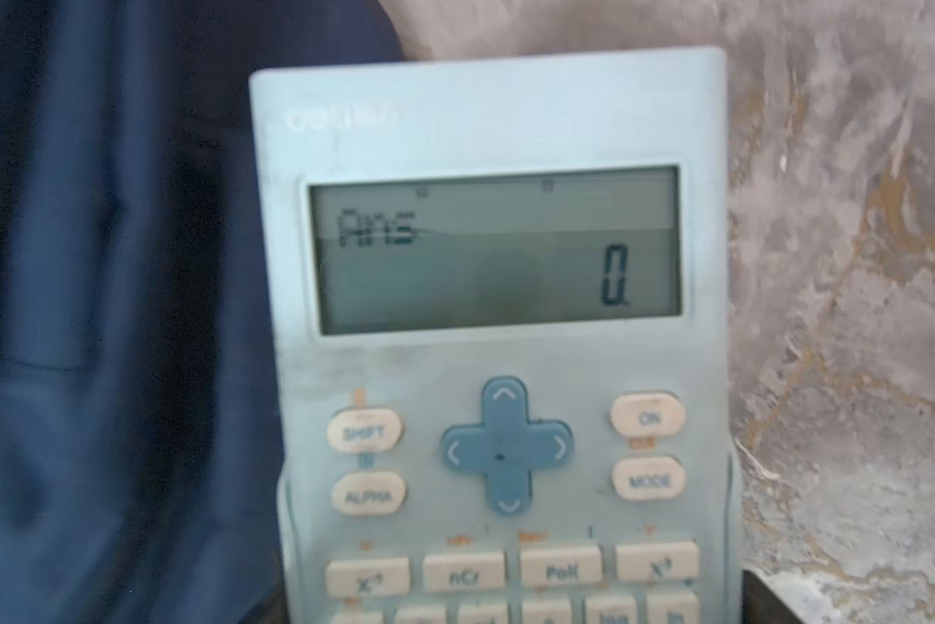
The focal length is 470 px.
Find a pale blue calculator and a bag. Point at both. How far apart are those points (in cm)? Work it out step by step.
Pale blue calculator: pixel (495, 205), depth ≈ 7.5 cm
Bag: pixel (94, 255), depth ≈ 10.7 cm
Offset across the image ≈ 9.1 cm
Depth offset = 10.7 - 7.5 = 3.2 cm
Straight-line distance = √(offset across the image² + depth offset²) = √(9.1² + 3.2²) = 9.6 cm
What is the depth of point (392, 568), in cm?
7.8
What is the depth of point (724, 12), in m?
0.149
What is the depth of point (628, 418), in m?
0.076
